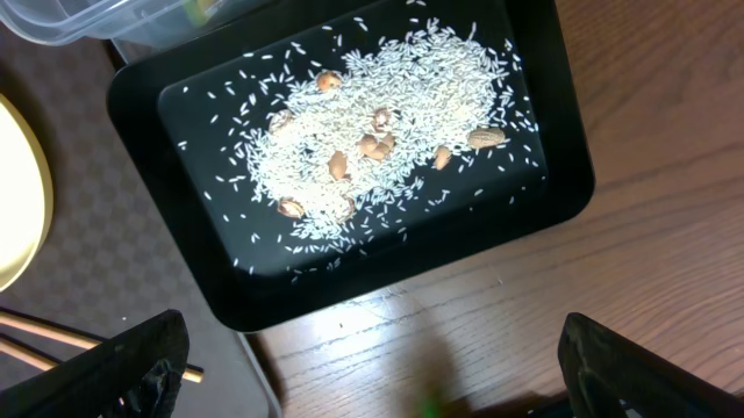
from the fingertips, is the black tray at 533,196 under 330 mm away
Reply YES or NO.
=> YES
